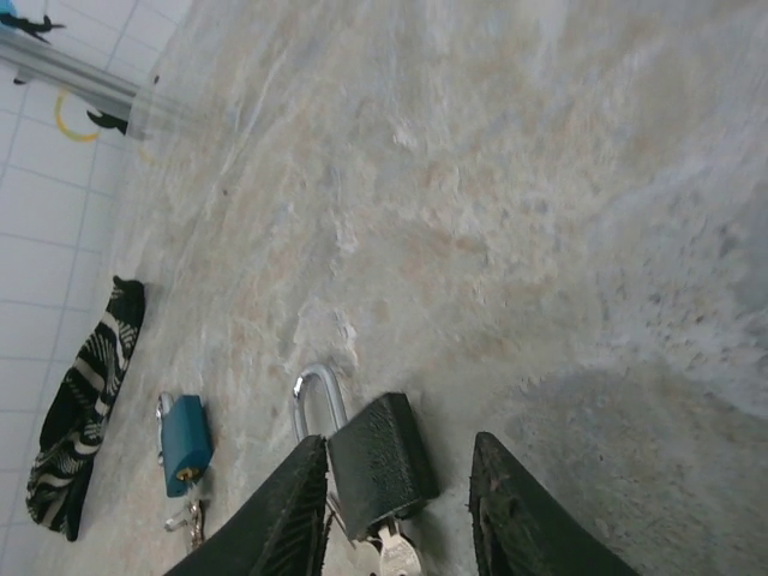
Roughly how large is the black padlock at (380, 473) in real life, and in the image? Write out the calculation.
Real size ≈ 2.8 cm
Edges: (359, 412), (396, 518)
Size in pixels = √((396 - 359)² + (518 - 412)²) = 112 px
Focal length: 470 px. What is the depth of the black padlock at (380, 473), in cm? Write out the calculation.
Depth = focal length · real size / size in pixels = 470 · 2.8 / 112 = 11.8 cm
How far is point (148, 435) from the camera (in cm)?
30.7
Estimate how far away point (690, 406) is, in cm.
8.0
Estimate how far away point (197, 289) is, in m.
0.288
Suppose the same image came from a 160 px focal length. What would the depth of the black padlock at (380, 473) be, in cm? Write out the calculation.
Depth = focal length · real size / size in pixels = 160 · 2.8 / 112 = 4.0 cm
